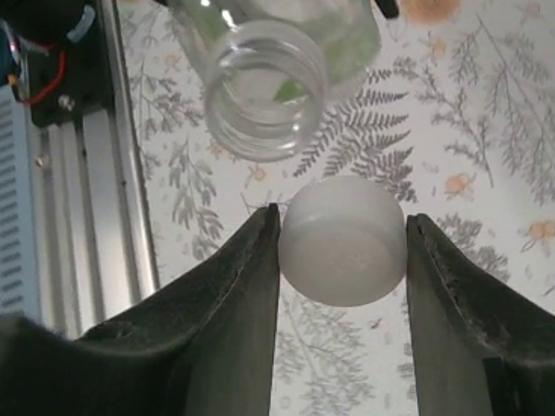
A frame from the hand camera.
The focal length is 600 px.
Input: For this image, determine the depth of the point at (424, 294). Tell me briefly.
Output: Maybe 11.5 cm.
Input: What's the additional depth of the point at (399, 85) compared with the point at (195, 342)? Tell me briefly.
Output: The point at (399, 85) sits 35.3 cm further back.
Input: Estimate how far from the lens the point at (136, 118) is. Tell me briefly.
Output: Around 49.1 cm.
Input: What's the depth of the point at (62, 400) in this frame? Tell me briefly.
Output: 4.7 cm, roughly.
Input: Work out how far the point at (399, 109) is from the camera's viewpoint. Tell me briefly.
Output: Looks like 42.0 cm.
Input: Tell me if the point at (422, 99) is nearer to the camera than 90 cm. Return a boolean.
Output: True
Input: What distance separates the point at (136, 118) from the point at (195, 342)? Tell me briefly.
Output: Looks like 44.0 cm.
